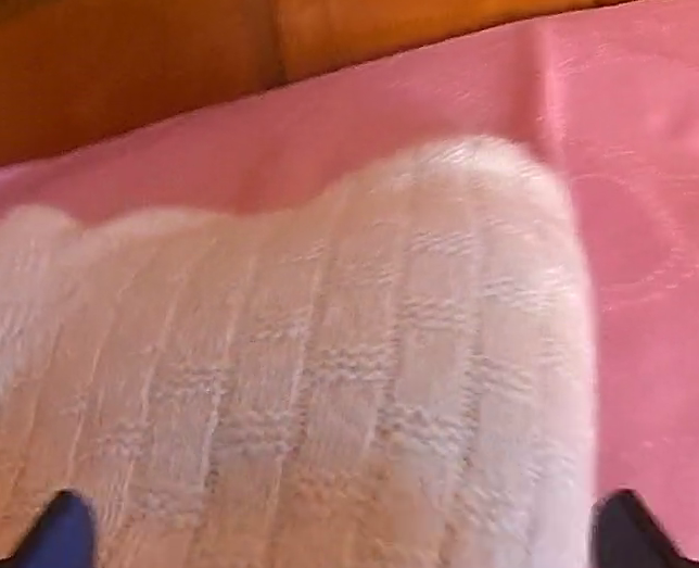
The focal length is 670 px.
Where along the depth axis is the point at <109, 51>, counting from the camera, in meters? Looks like 0.543 m.
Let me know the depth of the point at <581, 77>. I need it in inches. Looks like 19.1 in.
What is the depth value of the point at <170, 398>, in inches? Depth: 6.6 in.
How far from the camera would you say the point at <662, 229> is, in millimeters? That's 325 mm.
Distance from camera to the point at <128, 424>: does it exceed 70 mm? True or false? True.
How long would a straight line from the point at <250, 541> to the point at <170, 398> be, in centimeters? Looks like 4.8 cm.
